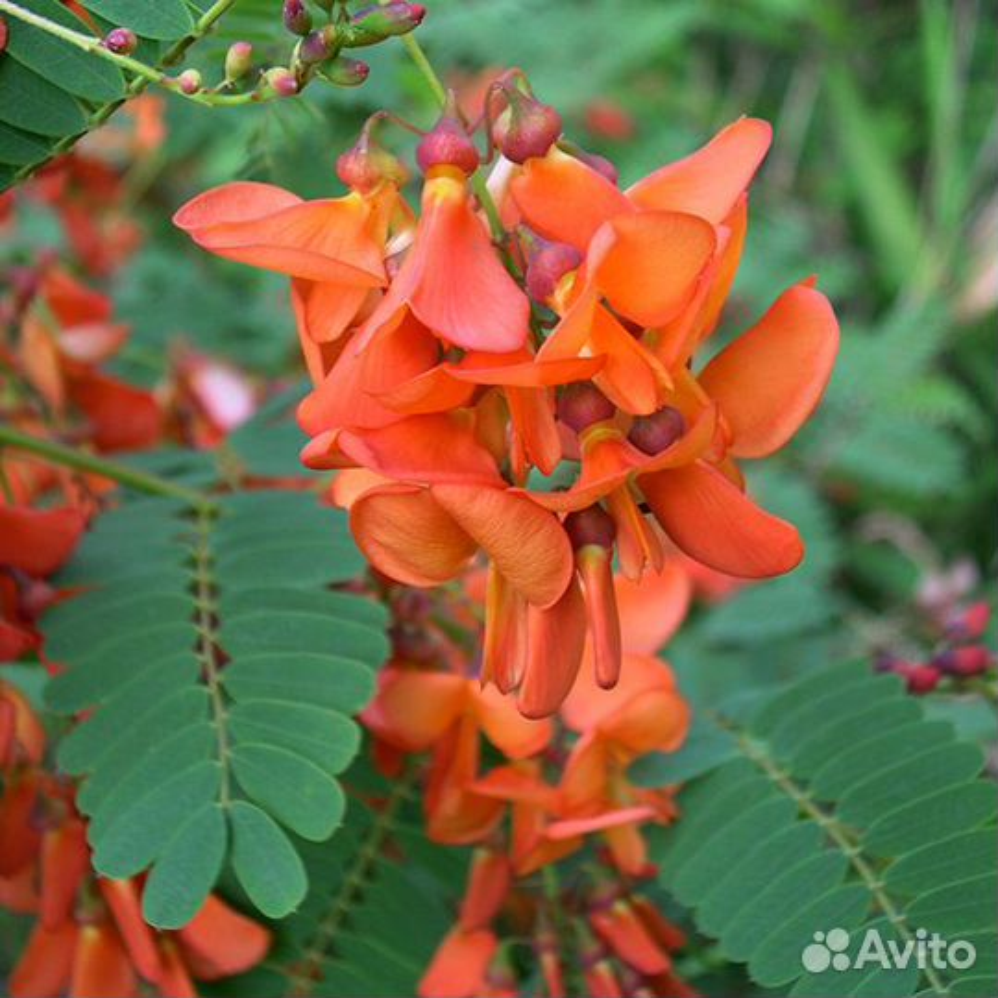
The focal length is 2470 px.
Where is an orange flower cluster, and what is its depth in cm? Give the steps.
Position in the image: (536, 368)
Edge pixels: (226, 185), (775, 573)
Size in pixels = sqrt((775 - 226)^2 + (573 - 185)^2) = 672 px
Actual size ≈ 6.3 cm
Distance = focal length * actual size / size in pixels = 2470 * 6.3 / 672 = 23.2 cm
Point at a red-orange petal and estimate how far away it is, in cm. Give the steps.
Position in the image: (775, 372)
Edge pixels: (730, 451), (819, 292)
Size in pixels = sqrt((819 - 730)^2 + (451 - 292)^2) = 182 px
Actual size ≈ 1.8 cm
Distance = focal length * actual size / size in pixels = 2470 * 1.8 / 182 = 24.4 cm
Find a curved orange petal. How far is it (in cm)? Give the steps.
Position in the image: (287, 233)
Edge pixels: (178, 211), (381, 254)
Size in pixels = sqrt((381 - 178)^2 + (254 - 211)^2) = 208 px
Actual size ≈ 2.0 cm
Distance = focal length * actual size / size in pixels = 2470 * 2.0 / 208 = 23.8 cm
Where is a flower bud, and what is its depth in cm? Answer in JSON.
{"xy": [525, 126], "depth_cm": 23.5}
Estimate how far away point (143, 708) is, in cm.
26.8
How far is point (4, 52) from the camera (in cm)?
24.5
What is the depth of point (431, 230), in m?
0.230
